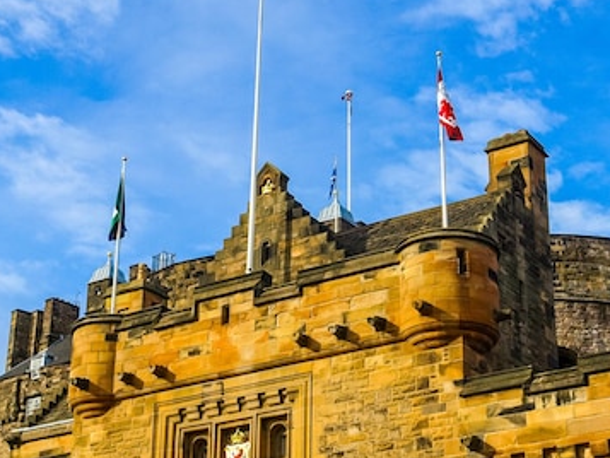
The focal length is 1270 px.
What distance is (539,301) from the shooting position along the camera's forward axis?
24.6m

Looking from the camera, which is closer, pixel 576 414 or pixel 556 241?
pixel 576 414

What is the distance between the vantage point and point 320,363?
21.6 m

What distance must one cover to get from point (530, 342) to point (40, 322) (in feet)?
119

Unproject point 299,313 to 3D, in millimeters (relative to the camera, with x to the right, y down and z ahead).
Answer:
(-88, 1472, 22199)

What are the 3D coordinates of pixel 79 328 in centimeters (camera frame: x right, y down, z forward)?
(-437, 194, 2503)

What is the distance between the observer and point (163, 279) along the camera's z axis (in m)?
46.3

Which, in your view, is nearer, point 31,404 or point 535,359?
point 535,359

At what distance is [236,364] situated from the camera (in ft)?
74.3

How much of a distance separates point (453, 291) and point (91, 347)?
25.9ft

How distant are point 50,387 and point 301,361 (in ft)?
89.0

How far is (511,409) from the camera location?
19.0 m

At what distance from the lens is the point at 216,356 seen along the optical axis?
905 inches

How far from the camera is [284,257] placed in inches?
1056

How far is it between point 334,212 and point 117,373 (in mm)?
23036

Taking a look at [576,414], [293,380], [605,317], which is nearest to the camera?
[576,414]

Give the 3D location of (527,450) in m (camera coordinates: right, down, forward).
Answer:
(3.27, 3.26, 18.60)

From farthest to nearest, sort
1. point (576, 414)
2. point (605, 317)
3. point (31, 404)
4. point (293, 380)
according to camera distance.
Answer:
point (31, 404), point (605, 317), point (293, 380), point (576, 414)

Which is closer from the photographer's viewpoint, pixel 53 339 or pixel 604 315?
pixel 604 315

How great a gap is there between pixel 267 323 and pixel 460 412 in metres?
4.43

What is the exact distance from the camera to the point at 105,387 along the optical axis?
24242mm

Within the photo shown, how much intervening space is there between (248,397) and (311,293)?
6.98 ft

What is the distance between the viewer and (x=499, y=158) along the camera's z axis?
26.6 meters
